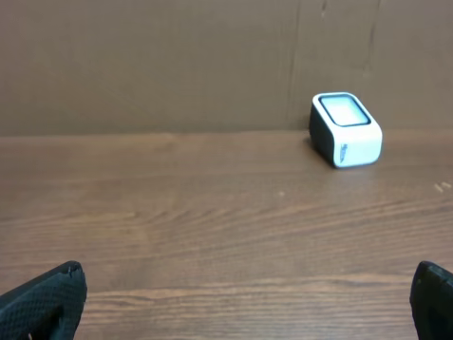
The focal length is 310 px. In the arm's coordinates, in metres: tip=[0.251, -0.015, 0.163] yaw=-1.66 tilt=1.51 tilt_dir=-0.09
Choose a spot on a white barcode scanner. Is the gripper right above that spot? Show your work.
White barcode scanner: at (346, 131)
Going straight down, the gripper lands: below the picture
Error right in the picture ≈ 0.170 m
Error up in the picture ≈ 0.389 m
Picture right, in the arm's axes = (cos(yaw), sin(yaw)) = (cos(-1.66), sin(-1.66)) = (-0.089, -0.996)
Picture up, in the arm's axes = (-sin(yaw), cos(yaw)) = (0.996, -0.089)
Move = error right × picture right + error up × picture up = 0.170 × (-0.089, -0.996) + 0.389 × (0.996, -0.089) = (0.372, -0.204) m
Goal = tip + move = (0.251, -0.015) + (0.372, -0.204) = (0.623, -0.219) m
Distance to move = √(0.372² + (-0.204)²) = 0.424 m
Lined up (within 0.02 m)? 0.424 ≥ 0.02, so no
